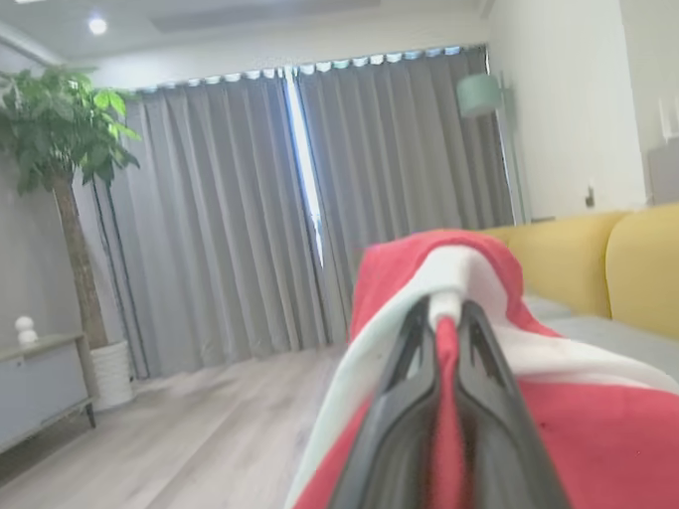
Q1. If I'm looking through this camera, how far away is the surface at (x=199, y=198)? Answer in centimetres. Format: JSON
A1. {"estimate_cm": 372.0}

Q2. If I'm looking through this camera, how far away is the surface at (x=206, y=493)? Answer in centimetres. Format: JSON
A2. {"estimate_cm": 162.5}

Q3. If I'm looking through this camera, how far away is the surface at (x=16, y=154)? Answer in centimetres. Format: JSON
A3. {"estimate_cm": 299.6}

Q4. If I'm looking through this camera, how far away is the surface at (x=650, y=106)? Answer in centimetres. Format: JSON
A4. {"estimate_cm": 164.4}

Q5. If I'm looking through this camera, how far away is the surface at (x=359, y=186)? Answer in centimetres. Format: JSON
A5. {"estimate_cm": 362.7}

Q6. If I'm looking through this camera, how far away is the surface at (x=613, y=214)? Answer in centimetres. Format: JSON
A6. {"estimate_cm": 156.3}

